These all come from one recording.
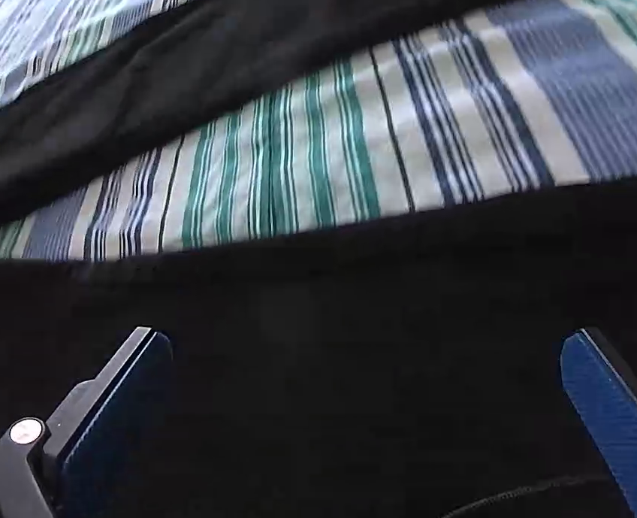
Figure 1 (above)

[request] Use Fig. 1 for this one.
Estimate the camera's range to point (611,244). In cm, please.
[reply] 14.6 centimetres
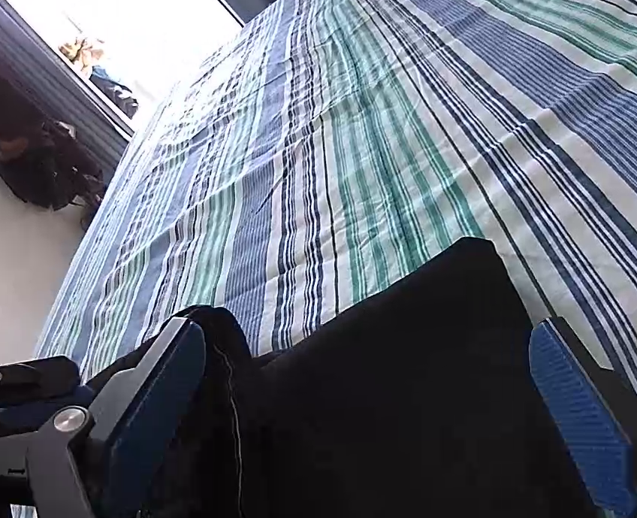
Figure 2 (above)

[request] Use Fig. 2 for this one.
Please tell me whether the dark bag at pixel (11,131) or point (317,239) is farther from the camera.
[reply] the dark bag at pixel (11,131)
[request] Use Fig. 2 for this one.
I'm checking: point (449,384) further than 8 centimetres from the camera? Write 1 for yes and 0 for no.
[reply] 1
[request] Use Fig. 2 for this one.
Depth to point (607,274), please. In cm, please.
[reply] 19.7 centimetres
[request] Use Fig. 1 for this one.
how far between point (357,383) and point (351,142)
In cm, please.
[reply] 11.7 centimetres
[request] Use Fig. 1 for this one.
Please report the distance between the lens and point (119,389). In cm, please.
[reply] 8.9 centimetres
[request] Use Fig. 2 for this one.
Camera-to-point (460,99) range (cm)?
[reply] 39.9 centimetres
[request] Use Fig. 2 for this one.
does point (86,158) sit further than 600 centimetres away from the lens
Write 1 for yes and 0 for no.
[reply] 0
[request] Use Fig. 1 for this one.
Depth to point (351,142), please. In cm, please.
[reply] 22.0 centimetres
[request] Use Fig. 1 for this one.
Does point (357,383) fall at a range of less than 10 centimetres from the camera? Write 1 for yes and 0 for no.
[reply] 0
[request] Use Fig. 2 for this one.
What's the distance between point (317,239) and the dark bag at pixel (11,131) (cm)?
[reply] 249.5 centimetres
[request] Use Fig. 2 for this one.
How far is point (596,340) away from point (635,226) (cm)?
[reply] 6.8 centimetres
